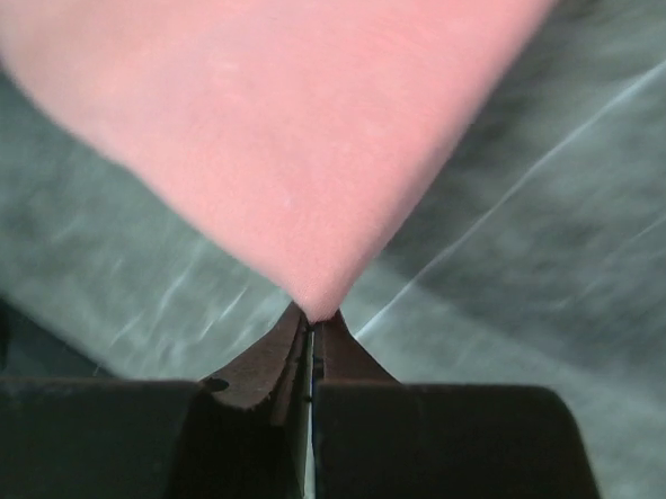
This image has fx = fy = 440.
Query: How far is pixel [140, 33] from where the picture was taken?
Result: 0.160 metres
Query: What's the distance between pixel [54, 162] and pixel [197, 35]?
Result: 0.137 metres
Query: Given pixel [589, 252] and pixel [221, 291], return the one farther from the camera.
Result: pixel [221, 291]
